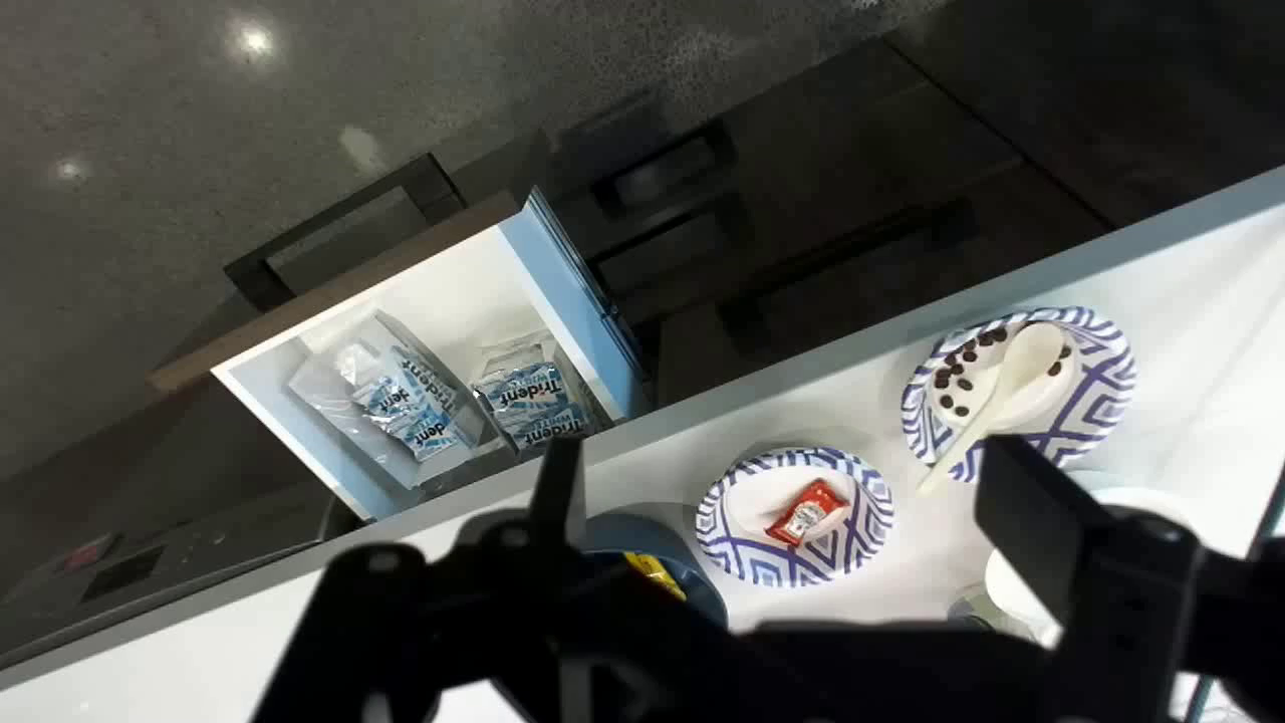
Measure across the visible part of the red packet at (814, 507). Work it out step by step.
True size ≈ 6.1 cm
Edges: (779, 539), (833, 491)
Size in the image = √((833 - 779)² + (539 - 491)²) = 72 px
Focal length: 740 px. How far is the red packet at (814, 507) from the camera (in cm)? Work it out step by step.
Depth = focal length × true size / size in the image = 740 × 6.1 / 72 = 62.7 cm
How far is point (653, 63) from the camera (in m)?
1.213
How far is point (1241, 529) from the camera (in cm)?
58.9
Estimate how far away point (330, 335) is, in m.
0.665
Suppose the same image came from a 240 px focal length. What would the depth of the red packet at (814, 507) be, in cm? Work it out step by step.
Depth = focal length × true size / size in the image = 240 × 6.1 / 72 = 20.3 cm
